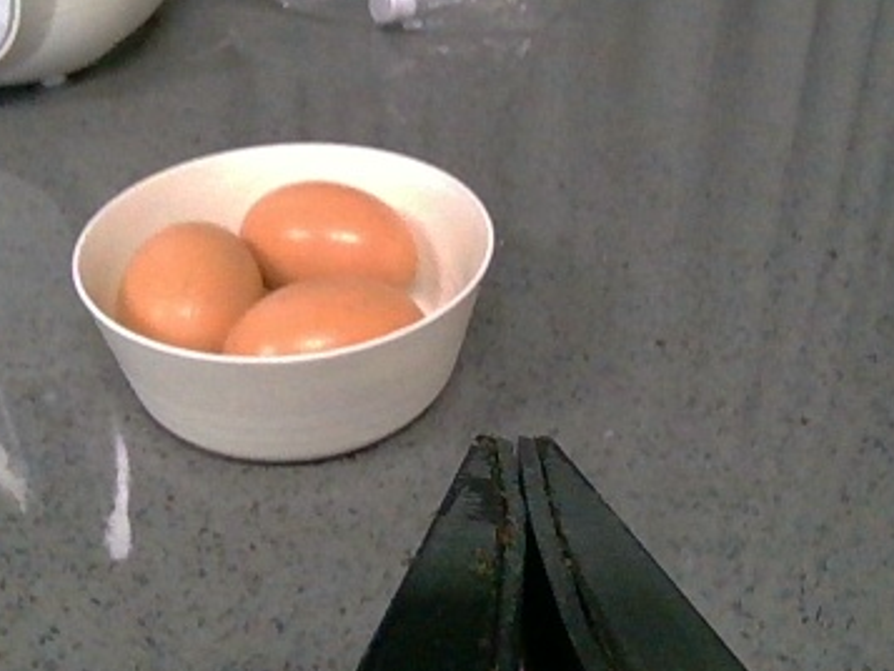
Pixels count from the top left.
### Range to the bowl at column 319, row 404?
10.0 in

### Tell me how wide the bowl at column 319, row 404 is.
4.2 in

